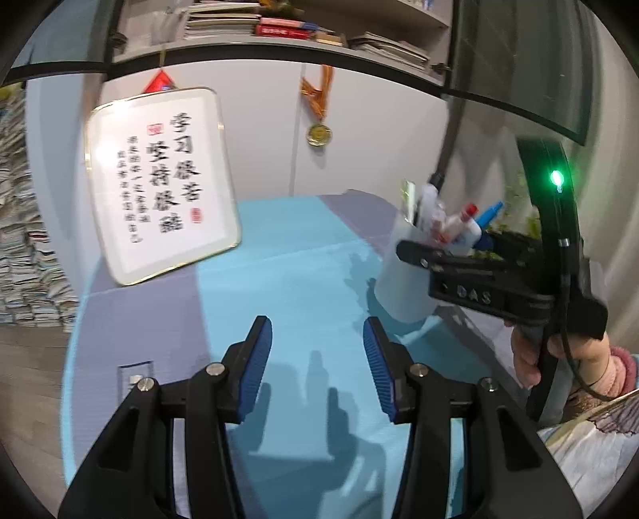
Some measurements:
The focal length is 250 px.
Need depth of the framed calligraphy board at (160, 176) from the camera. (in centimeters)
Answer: 24 centimeters.
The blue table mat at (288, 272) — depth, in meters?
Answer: 0.30 meters.
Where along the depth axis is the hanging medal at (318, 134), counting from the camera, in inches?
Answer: 23 inches.
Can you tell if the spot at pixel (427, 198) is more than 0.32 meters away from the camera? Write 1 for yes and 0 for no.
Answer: 0
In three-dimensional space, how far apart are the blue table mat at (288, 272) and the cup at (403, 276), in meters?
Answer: 0.15 meters.
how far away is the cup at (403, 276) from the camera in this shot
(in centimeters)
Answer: 21 centimeters.
